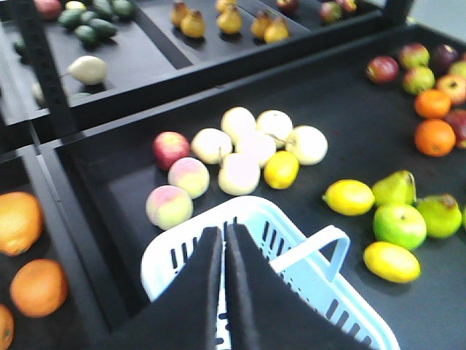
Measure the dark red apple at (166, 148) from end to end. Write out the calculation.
Physical size ≈ 7.4 cm
Opposite edges: (155, 157), (185, 136)
Size in pixels = sqrt((185 - 155)^2 + (157 - 136)^2) = 37 px
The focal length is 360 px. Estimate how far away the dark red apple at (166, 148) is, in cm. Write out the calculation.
Distance from the camera = focal length * physical size / size in pixels = 360 * 7.4 / 37 = 72.0 cm
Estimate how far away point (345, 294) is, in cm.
41.3
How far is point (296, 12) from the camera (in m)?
1.37
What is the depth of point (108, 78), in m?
1.00
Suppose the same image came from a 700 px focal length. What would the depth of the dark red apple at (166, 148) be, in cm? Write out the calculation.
Distance from the camera = focal length * physical size / size in pixels = 700 * 7.4 / 37 = 140.0 cm
